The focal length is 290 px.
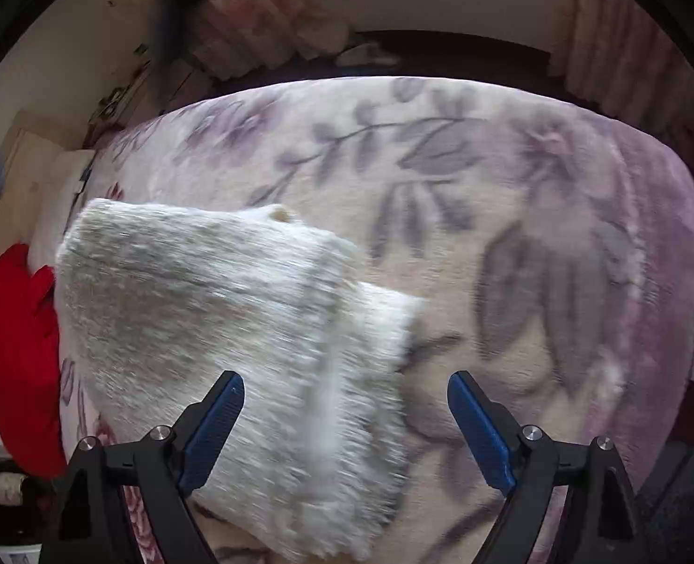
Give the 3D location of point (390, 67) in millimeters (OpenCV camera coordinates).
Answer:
(142, -700, 732)

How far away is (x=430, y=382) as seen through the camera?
0.455ft

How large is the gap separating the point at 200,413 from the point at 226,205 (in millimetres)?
212

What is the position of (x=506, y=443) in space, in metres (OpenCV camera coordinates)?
(0.044, 0.044, 0.061)

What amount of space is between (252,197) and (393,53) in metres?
0.91

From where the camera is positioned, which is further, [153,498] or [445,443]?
[445,443]

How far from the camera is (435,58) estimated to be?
68.5 cm

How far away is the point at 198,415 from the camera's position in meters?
0.07

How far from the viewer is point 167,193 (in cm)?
29.5

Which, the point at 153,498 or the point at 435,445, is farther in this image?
the point at 435,445

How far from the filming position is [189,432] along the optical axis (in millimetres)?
65

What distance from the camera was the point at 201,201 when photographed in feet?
0.85

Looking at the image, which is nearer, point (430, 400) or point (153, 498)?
point (153, 498)

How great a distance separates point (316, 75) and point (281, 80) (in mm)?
158

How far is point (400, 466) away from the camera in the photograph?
13.1cm

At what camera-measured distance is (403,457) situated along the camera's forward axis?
132mm

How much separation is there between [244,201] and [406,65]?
843 millimetres

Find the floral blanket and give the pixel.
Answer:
[506,238]
